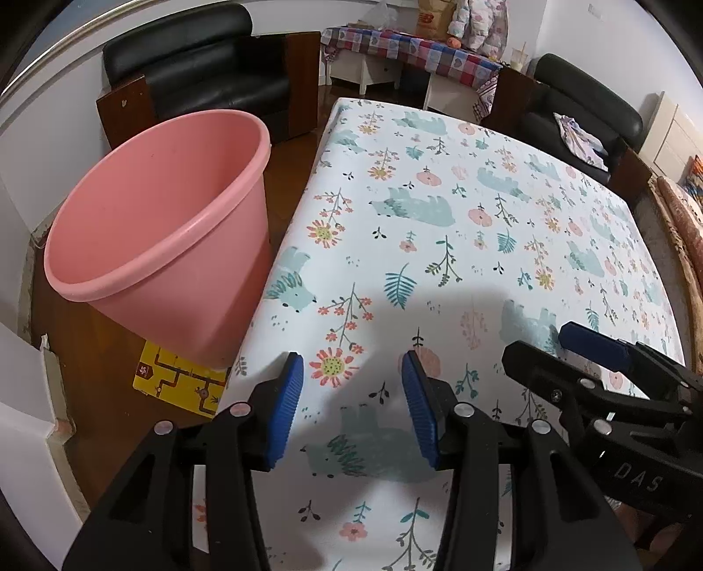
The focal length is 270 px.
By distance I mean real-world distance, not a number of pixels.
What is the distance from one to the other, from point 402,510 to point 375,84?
2.353 metres

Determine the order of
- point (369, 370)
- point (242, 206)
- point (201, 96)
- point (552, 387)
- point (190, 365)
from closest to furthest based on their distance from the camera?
point (552, 387), point (369, 370), point (242, 206), point (190, 365), point (201, 96)

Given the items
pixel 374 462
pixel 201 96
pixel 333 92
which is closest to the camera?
pixel 374 462

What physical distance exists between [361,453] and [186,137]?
0.329 meters

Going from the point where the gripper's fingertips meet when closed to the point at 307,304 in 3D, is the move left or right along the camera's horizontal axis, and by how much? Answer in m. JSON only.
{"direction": "left", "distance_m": 0.024}

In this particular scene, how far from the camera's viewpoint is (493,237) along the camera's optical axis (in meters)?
0.194

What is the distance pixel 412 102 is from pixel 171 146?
74.50 inches

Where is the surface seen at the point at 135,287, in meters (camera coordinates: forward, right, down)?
(0.116, -0.122, -0.002)

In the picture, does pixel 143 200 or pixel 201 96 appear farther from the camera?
pixel 201 96

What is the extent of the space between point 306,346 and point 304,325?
12mm

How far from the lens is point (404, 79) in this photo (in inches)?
65.67

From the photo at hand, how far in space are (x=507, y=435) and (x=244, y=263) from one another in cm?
19.5

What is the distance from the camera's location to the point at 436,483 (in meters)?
0.100

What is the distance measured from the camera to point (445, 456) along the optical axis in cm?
6.3

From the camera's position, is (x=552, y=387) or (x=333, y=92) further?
(x=333, y=92)

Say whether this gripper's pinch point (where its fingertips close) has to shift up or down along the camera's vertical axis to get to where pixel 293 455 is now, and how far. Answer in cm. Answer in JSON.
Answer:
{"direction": "down", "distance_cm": 3.9}

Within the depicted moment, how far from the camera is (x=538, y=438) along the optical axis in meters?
0.058

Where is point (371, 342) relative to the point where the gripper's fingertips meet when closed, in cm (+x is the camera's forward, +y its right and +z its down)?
(0.9, 1.0, -0.7)

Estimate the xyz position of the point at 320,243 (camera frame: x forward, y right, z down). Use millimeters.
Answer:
(164, -20, -28)

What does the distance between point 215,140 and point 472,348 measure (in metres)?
0.301

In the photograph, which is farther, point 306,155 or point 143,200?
point 306,155

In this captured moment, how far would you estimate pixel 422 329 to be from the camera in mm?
147

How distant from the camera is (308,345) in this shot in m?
0.134

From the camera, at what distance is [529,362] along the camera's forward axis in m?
0.102

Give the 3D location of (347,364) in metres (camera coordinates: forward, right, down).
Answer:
(0.132, -0.003, 0.037)

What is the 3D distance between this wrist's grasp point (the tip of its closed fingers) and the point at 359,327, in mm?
20

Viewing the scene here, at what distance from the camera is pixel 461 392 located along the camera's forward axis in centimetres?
12.7
